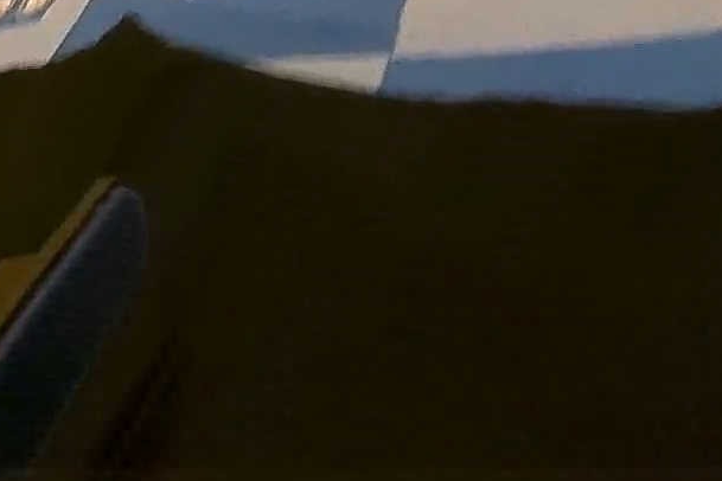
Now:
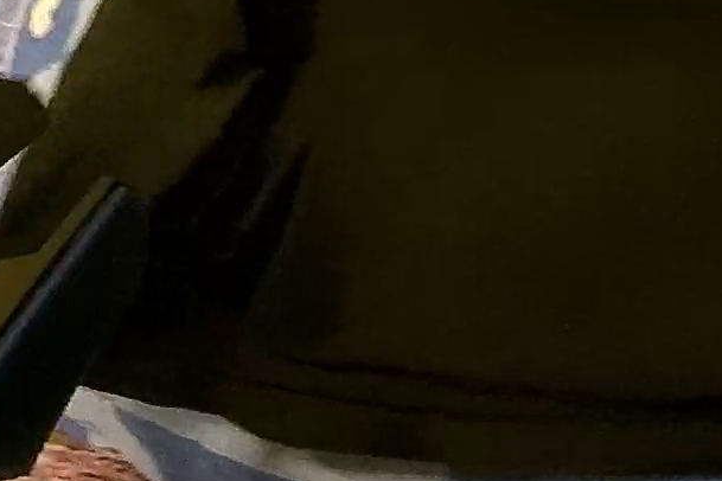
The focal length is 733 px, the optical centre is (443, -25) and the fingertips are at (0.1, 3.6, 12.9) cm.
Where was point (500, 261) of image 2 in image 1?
[312, 445]
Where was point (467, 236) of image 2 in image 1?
[287, 419]
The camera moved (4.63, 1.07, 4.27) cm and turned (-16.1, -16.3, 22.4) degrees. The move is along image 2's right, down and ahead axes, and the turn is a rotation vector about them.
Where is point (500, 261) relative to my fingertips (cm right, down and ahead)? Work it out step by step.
In image 1: (312, 445)
Lens distortion: large, but it has little effect on this depth
With the camera's turn undone = (312, 445) rotated by (16.1, 16.3, -22.4) degrees = (654, 177)
Shift in x = 654 - 500 = 154 px
Pixels from centre = 654 - 443 = 211 px
Depth = (focal length * move right - pixels from centre * move ahead) / shift = (733 * 4.63 - 211 * 4.27) / 154 = (3393.79 - 900.97) / 154 = 2492.82 / 154 = 16.2 cm
Right of the camera ~ 1.3 cm
Down from the camera ~ 6.7 cm
From the fingertips = (right, down, depth) - fingertips = (1.3, 6.7, 16.2) - (0.1, 3.6, 12.9) = (1.2, 3.1, 3.3) cm
Between the fingers? no
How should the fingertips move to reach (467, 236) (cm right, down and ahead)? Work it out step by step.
In image 1: (287, 419)
Lens distortion: large, but it has little effect on this depth
With the camera's turn undone = (287, 419) rotated by (16.1, 16.3, -22.4) degrees = (624, 163)
Shift in x = 624 - 467 = 157 px
Pixels from centre = 624 - 443 = 181 px
Depth = (focal length * move right - pixels from centre * move ahead) / shift = (733 * 4.63 - 181 * 4.27) / 157 = (3393.79 - 772.87) / 157 = 2620.92 / 157 = 16.7 cm
Right of the camera ~ 0.6 cm
Down from the camera ~ 6.2 cm
From the fingertips = (right, down, depth) - fingertips = (0.6, 6.2, 16.7) - (0.1, 3.6, 12.9) = (0.5, 2.6, 3.8) cm
Between the fingers? no
